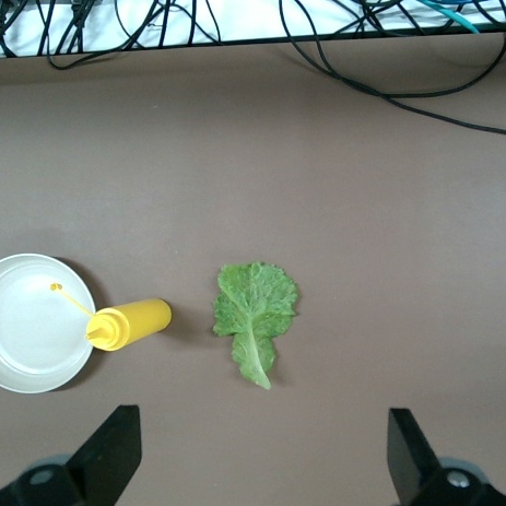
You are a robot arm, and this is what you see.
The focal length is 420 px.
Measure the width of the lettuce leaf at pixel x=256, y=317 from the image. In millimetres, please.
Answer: Around 103 mm, I'd say.
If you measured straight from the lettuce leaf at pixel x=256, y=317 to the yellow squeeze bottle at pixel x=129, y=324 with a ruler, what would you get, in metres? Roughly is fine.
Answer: Estimated: 0.17 m.
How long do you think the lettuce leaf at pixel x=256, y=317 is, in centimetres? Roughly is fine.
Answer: Around 16 cm, longest side.
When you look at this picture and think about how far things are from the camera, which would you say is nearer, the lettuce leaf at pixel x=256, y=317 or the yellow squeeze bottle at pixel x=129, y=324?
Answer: It looks like the yellow squeeze bottle is nearer.
